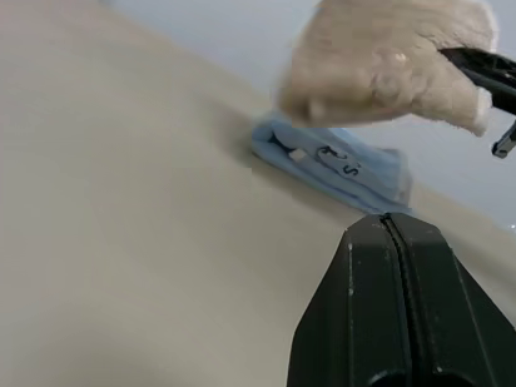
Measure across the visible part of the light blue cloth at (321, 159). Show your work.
Actual size ≈ 15.1 cm
Opposite edges: (252, 134), (410, 192)
Size in the image = √((410 − 252)² + (192 − 134)²) = 168 px
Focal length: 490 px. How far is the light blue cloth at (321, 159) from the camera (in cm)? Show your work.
Depth = focal length × actual size ÷ size in the image = 490 × 15.1 ÷ 168 = 44.0 cm
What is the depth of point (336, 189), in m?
0.432
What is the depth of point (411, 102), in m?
0.284
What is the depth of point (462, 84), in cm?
28.9
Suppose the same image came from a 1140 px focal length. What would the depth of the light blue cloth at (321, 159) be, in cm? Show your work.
Depth = focal length × actual size ÷ size in the image = 1140 × 15.1 ÷ 168 = 102.5 cm
